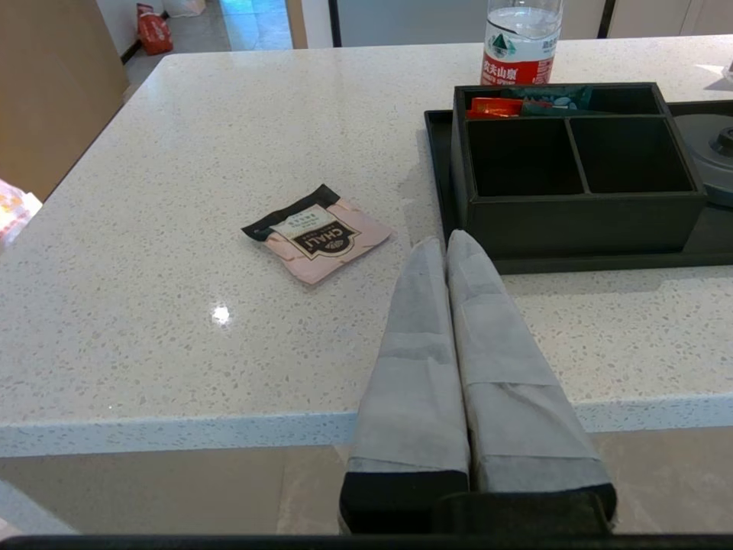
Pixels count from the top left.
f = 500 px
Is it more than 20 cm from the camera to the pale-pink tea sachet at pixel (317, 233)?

yes

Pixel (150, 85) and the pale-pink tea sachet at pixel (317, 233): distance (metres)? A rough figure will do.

Around 0.38 m.

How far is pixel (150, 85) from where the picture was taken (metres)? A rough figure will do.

The camera is 0.64 m from pixel (150, 85).

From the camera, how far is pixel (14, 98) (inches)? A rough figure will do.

It's 65 in away.

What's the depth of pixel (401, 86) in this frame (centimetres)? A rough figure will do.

I'd estimate 60 cm.

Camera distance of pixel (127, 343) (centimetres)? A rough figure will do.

About 35 cm.

